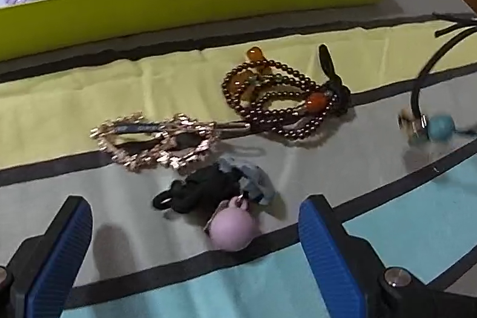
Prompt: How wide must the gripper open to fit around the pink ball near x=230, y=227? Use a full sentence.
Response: Width-wise, the pink ball near x=230, y=227 comes in at 0.7 in.

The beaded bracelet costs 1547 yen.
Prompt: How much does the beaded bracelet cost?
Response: The beaded bracelet costs 1547 yen.

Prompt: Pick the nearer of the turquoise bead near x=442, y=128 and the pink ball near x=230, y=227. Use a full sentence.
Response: Looking at the turquoise bead near x=442, y=128 and the pink ball near x=230, y=227, the camera sits closer to the pink ball.

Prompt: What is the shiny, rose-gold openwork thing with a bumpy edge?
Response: It looks like a decorative hair clip.

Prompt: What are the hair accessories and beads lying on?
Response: They are lying on a striped cloth.

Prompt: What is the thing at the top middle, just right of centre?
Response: A coiled string of brown beads

